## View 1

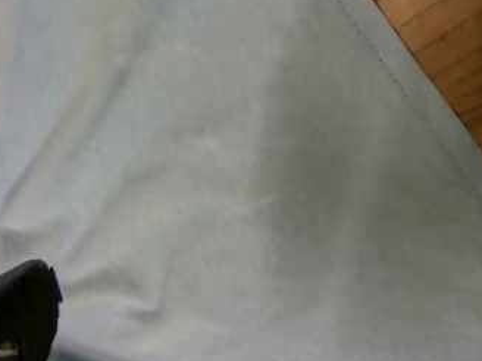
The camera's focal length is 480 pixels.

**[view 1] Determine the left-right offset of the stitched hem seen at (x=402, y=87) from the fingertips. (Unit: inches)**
right by 1.6 in

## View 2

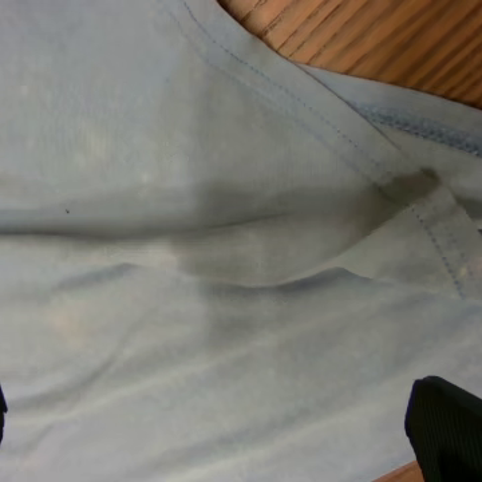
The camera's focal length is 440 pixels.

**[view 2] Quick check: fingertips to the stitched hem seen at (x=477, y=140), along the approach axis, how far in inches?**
roughly 3.3 in

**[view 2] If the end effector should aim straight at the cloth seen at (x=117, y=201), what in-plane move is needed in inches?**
left by 1.6 in and up by 0.2 in

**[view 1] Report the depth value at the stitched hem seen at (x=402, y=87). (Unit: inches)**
roughly 6.2 in

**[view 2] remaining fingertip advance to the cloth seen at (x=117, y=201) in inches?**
roughly 4.5 in

